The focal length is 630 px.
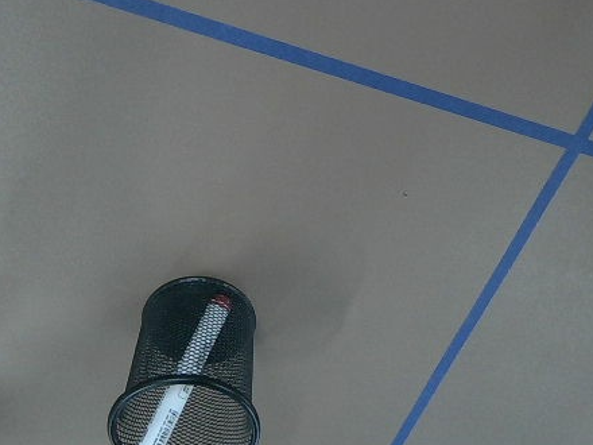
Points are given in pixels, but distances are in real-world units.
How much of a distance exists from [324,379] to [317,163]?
194 millimetres

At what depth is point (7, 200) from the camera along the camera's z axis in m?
0.41

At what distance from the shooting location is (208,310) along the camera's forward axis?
426mm

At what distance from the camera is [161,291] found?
44.5 cm

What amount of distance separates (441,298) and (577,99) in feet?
0.56

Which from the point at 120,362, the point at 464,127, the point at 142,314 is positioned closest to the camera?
the point at 464,127

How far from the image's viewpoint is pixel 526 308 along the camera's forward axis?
1.556ft

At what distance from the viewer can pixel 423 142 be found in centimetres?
39.6

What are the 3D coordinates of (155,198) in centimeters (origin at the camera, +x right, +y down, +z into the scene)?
(-9.2, -1.6, 41.1)

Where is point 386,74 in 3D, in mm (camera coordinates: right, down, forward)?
(54, -89, 371)

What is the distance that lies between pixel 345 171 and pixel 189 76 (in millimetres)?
116

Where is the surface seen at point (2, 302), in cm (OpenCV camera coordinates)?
(-21.0, 5.7, 45.1)

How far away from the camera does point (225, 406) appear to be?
0.45 m

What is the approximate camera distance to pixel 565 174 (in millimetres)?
413

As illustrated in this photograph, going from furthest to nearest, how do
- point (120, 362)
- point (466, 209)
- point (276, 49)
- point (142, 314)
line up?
point (120, 362) > point (142, 314) > point (466, 209) > point (276, 49)

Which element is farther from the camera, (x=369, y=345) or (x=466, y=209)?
(x=369, y=345)

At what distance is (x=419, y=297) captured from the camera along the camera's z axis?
465mm

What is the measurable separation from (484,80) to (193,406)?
0.977 feet

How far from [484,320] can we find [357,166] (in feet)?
0.55

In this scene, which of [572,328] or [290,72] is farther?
[572,328]

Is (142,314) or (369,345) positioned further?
(369,345)

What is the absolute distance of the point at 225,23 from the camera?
0.35m

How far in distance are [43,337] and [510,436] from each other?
0.39 m
